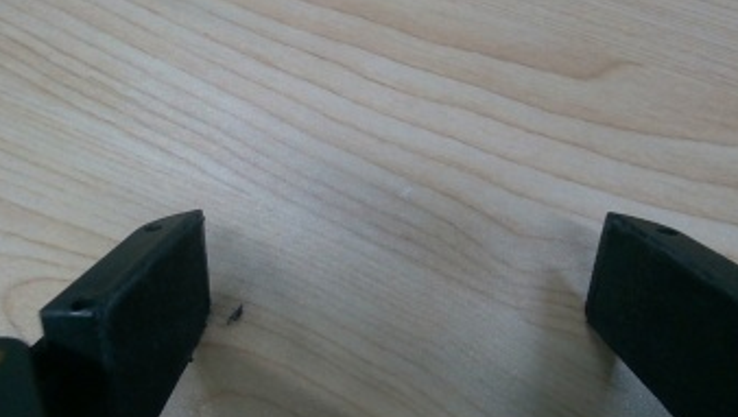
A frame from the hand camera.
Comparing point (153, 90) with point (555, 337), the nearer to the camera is point (555, 337).
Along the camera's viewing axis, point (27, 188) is 113 millimeters out.
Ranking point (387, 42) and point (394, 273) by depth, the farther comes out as point (387, 42).
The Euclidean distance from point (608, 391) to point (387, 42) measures 105 millimeters.
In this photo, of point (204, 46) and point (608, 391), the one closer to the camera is point (608, 391).
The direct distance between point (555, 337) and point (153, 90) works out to 119 millimeters.
